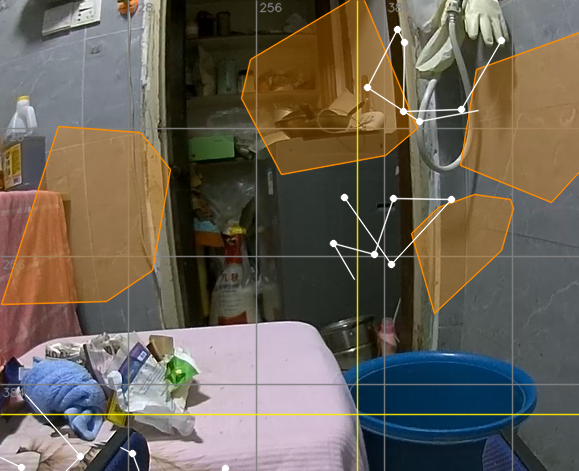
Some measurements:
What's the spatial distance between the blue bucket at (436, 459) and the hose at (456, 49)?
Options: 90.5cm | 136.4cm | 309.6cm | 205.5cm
90.5cm
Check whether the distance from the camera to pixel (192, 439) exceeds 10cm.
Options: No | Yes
Yes
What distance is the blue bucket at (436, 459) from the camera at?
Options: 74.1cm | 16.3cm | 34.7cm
34.7cm
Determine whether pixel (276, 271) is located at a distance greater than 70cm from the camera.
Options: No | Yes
Yes
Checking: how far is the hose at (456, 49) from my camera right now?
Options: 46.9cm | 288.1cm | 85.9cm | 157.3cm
85.9cm
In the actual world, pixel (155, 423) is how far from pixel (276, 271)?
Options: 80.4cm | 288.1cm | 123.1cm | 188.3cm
123.1cm
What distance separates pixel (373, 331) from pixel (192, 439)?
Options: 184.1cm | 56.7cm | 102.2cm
102.2cm
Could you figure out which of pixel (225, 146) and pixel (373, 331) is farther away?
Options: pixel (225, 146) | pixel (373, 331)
pixel (225, 146)
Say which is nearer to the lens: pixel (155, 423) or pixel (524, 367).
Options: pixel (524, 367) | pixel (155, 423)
pixel (155, 423)
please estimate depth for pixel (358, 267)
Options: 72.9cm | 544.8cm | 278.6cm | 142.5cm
142.5cm
